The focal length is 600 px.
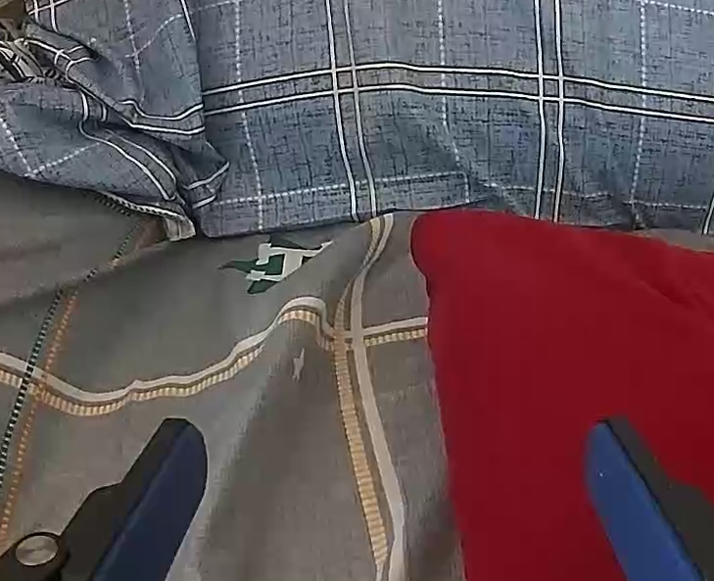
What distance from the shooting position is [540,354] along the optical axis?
208 mm

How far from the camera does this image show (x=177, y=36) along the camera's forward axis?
376 millimetres

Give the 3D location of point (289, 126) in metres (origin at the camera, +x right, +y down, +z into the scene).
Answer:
(-0.048, -0.113, 0.410)

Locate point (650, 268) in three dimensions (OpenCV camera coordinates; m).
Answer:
(0.130, -0.009, 0.247)

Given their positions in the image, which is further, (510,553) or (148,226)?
(148,226)

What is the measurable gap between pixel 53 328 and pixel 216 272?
4.85 inches

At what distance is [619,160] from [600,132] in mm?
25

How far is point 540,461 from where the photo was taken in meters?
0.178

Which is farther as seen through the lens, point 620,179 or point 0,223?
point 620,179

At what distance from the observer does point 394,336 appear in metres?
0.314

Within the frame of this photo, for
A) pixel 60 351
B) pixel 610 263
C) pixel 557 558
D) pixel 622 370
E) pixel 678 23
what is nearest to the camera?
pixel 557 558

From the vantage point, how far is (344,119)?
1.314 ft

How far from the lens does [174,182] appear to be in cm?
39.3

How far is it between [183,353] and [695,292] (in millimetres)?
261

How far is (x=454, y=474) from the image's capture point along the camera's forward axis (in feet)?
0.613

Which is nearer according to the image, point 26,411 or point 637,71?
point 26,411

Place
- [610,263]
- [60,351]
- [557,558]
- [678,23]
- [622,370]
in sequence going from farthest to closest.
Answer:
[678,23]
[60,351]
[610,263]
[622,370]
[557,558]

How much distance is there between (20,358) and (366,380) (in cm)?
17.6

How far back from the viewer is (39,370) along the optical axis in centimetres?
27.8

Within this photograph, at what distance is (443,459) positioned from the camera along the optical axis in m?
0.242

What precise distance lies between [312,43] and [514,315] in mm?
260

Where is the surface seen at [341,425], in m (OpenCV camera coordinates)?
(-0.007, 0.060, 0.266)

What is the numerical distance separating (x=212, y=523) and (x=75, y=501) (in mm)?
87
